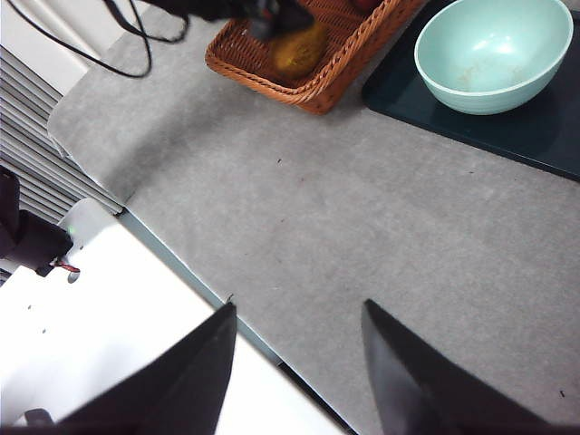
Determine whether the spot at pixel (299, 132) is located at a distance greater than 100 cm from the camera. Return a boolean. False
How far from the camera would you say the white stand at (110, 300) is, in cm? 45.8 cm
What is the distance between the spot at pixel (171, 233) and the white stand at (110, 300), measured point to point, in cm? 9.9 cm
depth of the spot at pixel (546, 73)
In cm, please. 29.7 cm
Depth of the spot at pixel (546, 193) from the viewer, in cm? 32.3 cm
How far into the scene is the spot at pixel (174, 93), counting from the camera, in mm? 590 mm
